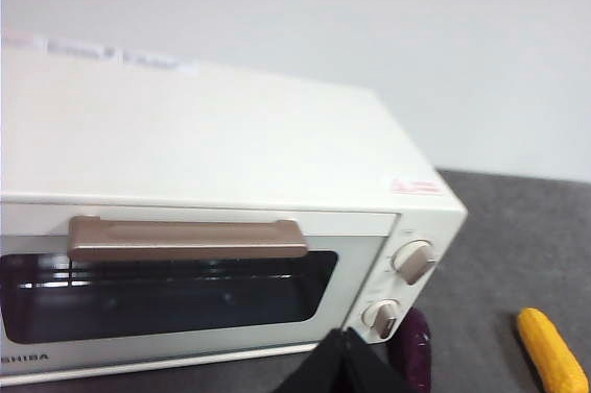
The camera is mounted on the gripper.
[request] how far to the beige handle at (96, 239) from the fingertips
[reply] 0.192 m
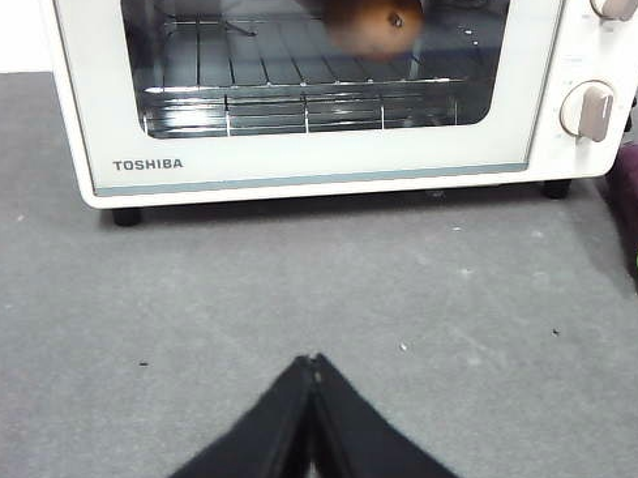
[request] how far to the oven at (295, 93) from the fingertips
[reply] 0.269 m
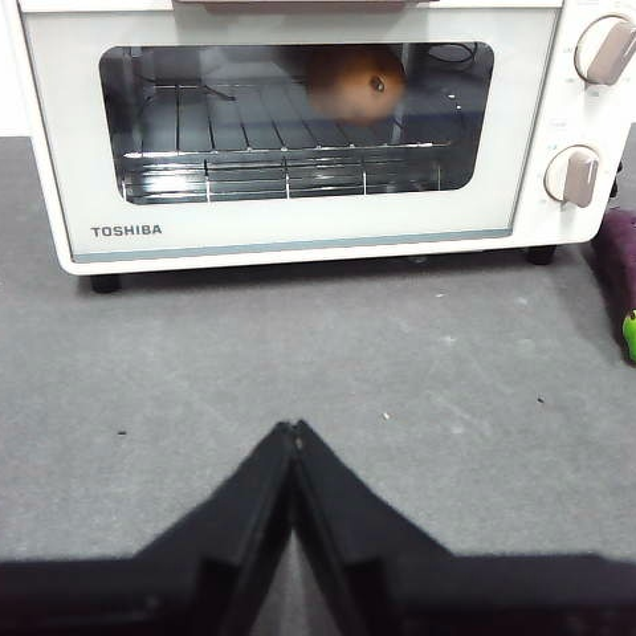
[request] how far to the oven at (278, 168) from the fingertips
[reply] 0.269 m
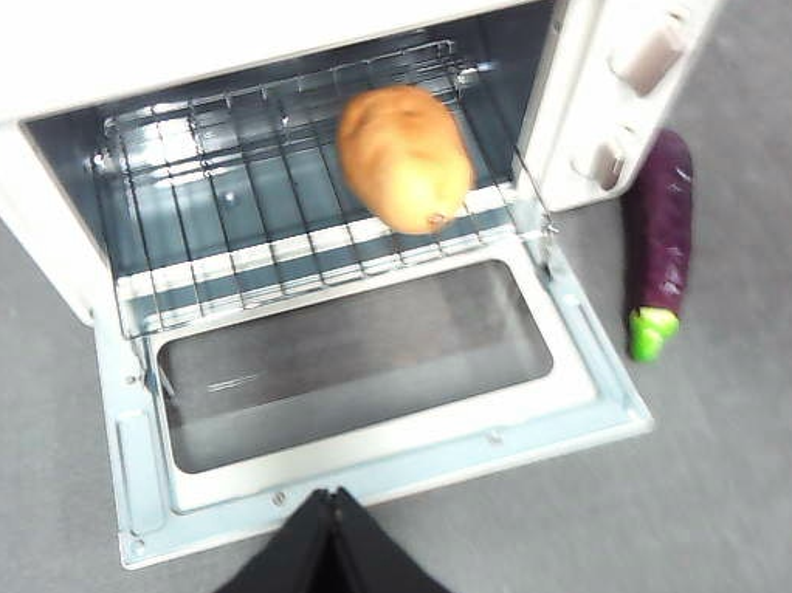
[request] how far to the oven from the fingertips
[reply] 0.344 m
